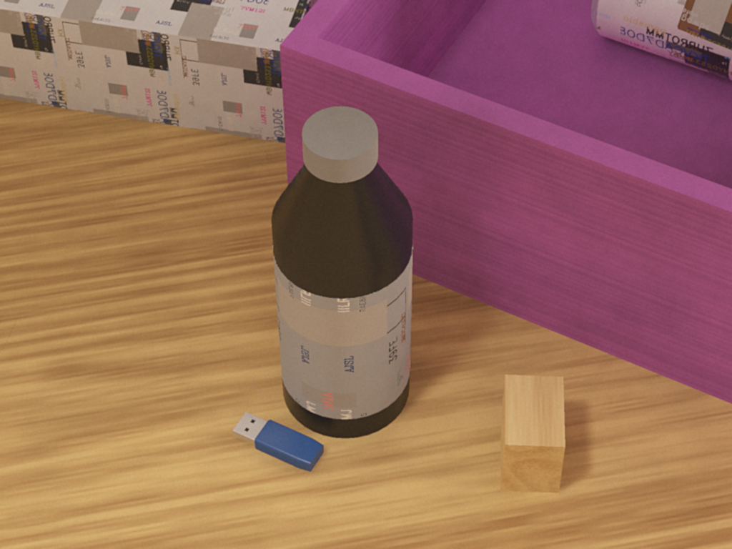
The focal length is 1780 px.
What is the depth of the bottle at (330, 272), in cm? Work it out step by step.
True span: about 5.8 cm
Endpoints: (274, 272), (412, 272)
Apparent span = 412 - 274 = 138 px
Distance from the camera = focal length * true span / apparent span = 1780 * 5.8 / 138 = 74.8 cm
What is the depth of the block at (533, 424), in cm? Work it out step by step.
True span: about 5.1 cm
Endpoints: (533, 376), (533, 491)
Apparent span = 491 - 376 = 115 px
Distance from the camera = focal length * true span / apparent span = 1780 * 5.1 / 115 = 78.9 cm
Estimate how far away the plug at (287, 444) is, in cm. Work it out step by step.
True span: about 4.2 cm
Endpoints: (238, 422), (319, 459)
Apparent span = sqrt((319 - 238)^2 + (459 - 422)^2) = 89 px
Distance from the camera = focal length * true span / apparent span = 1780 * 4.2 / 89 = 84.0 cm
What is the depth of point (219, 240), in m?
0.887
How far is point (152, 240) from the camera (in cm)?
88.7
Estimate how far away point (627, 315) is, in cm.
81.2
